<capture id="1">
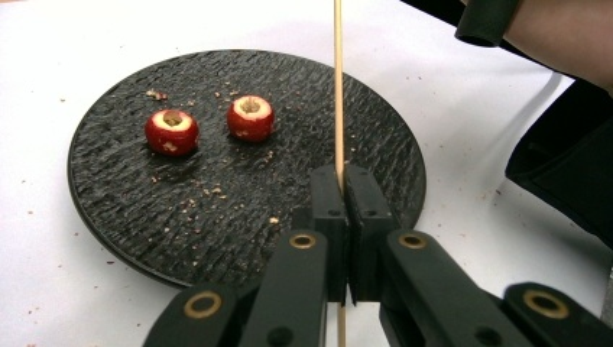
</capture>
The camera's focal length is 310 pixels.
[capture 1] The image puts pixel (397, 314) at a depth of 71 mm.
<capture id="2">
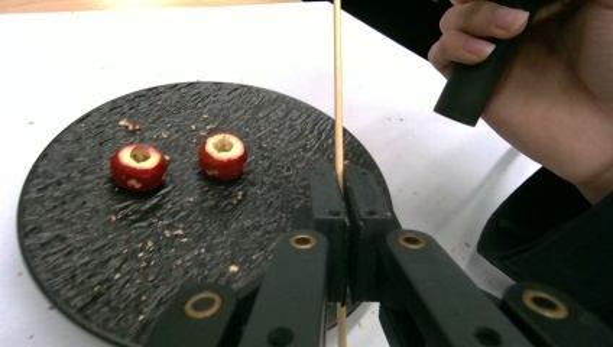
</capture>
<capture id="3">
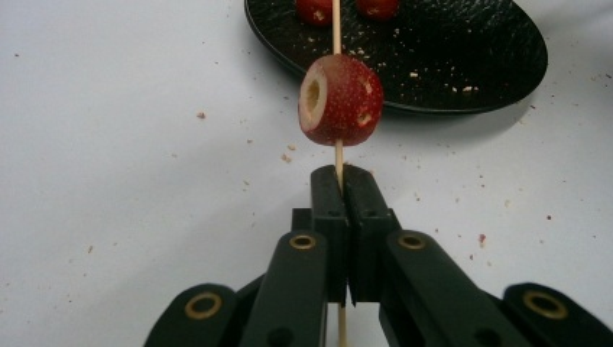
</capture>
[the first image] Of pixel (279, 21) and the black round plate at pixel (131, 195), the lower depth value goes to the black round plate at pixel (131, 195).
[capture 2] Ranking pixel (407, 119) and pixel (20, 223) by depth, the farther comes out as pixel (407, 119).
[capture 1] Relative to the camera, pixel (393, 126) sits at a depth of 229 mm.
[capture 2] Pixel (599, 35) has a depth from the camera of 136 mm.
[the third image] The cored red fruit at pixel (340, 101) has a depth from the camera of 80 mm.
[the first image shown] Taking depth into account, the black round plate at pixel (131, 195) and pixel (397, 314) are 142 mm apart.
